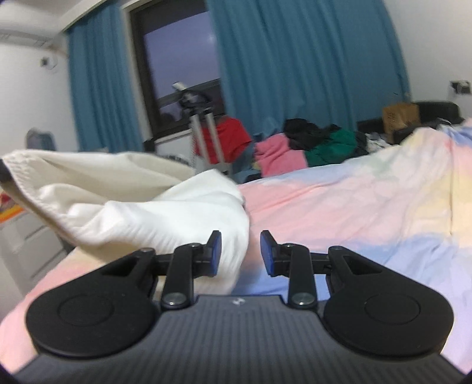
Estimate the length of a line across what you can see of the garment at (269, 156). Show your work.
Physical span ≈ 26.5 cm
Edges: (255, 160), (294, 150)
Span in pixels = √((294 - 255)² + (160 - 150)²) = 40 px
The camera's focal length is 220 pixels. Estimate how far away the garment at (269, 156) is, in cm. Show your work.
Depth = focal length · physical span / span in pixels = 220 · 26.5 / 40 = 145.8 cm
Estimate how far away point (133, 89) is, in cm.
187.6
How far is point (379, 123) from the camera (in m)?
1.43
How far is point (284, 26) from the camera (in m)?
1.39
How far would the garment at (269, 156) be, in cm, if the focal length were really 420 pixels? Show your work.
Depth = focal length · physical span / span in pixels = 420 · 26.5 / 40 = 278.2 cm
